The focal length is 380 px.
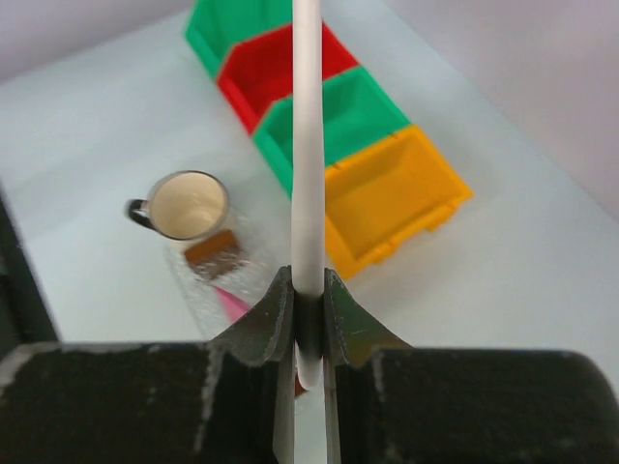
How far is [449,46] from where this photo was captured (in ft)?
2.026

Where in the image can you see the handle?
(309, 145)

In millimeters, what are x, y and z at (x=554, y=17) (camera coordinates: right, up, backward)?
(295, 265, -458)

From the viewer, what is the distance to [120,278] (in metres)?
0.476

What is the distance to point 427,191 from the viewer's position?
51.9cm

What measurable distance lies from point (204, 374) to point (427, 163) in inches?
19.30

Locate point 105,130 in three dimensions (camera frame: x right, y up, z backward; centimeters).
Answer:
(-31.4, 15.8, -56.6)

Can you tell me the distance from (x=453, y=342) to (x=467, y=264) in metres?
0.105

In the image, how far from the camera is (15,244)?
0.494 metres

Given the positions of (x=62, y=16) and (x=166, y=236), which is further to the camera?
(x=62, y=16)

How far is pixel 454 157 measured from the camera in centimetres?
56.0

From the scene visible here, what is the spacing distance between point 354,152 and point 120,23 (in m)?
0.500

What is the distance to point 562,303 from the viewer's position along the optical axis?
1.557 feet

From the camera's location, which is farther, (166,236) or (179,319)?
(179,319)

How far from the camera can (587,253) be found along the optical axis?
0.502m

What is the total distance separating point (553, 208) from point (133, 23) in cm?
77.4

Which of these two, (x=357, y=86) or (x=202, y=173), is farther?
(x=357, y=86)

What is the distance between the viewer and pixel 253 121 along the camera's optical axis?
52.3 cm
